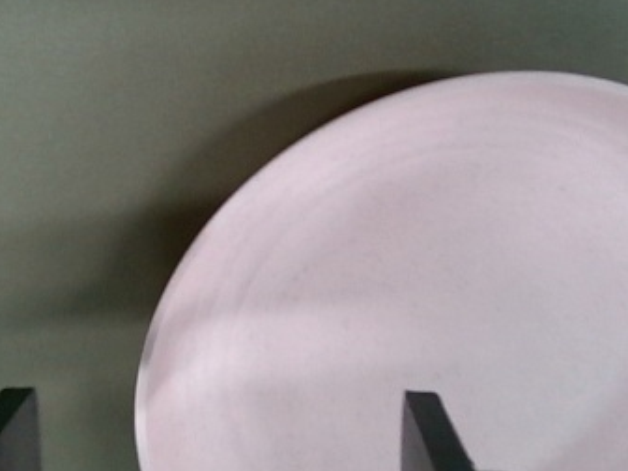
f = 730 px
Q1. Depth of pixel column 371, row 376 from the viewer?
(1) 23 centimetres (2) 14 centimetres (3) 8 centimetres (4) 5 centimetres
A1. 1

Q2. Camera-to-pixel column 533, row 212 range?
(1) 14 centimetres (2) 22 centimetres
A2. 2

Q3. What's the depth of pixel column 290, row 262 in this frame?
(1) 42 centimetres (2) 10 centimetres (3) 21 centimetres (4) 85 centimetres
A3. 3

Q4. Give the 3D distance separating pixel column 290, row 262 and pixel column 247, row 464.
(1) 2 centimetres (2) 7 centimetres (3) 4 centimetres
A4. 2

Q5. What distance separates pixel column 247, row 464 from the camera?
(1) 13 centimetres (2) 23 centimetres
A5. 2

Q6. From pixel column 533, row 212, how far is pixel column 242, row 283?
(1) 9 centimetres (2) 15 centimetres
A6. 1

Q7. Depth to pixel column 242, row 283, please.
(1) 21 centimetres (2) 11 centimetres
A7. 1

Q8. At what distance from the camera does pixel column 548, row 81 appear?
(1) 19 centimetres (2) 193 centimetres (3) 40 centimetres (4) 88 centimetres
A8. 1

